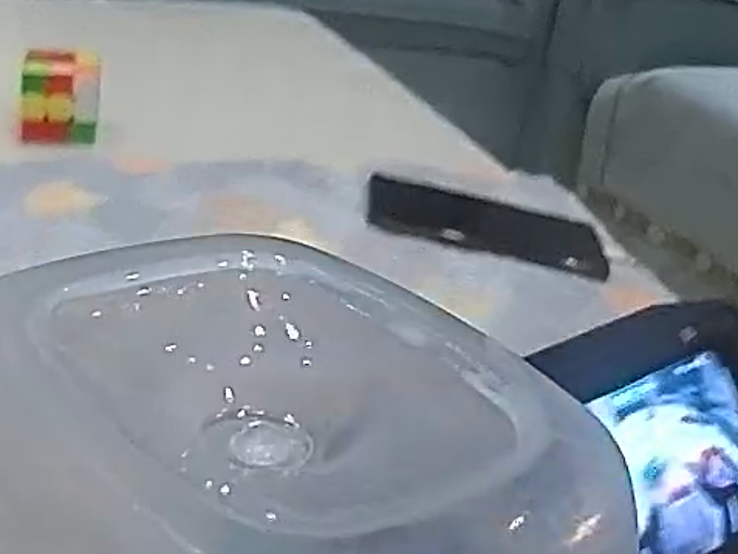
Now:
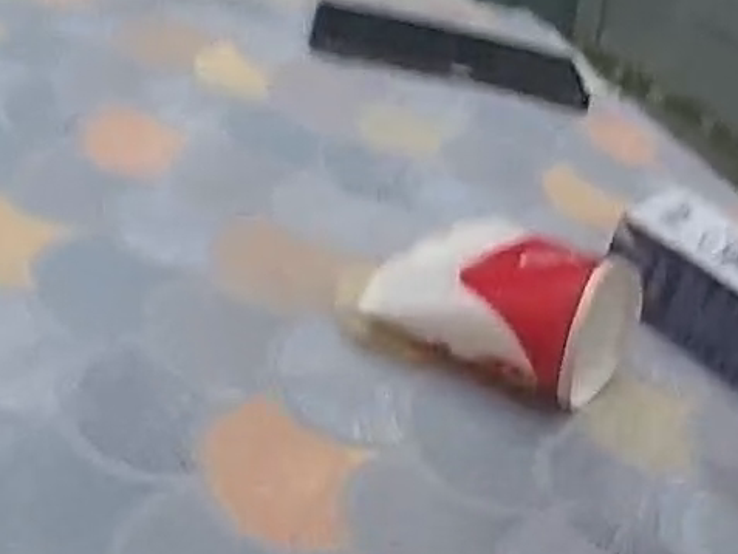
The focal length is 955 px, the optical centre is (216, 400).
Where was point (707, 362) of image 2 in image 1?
hidden
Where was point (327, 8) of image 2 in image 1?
[378, 179]
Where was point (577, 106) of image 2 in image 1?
[600, 274]
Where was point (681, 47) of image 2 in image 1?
[680, 187]
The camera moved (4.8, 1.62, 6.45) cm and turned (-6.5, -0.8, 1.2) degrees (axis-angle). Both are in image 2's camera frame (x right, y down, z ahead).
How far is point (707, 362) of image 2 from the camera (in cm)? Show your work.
In image 1: hidden, so can't triangulate
Depth: about 33.6 cm
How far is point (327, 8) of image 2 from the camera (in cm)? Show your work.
In image 1: (378, 179)
Lens distortion: too large to triangulate
Depth: about 54.9 cm
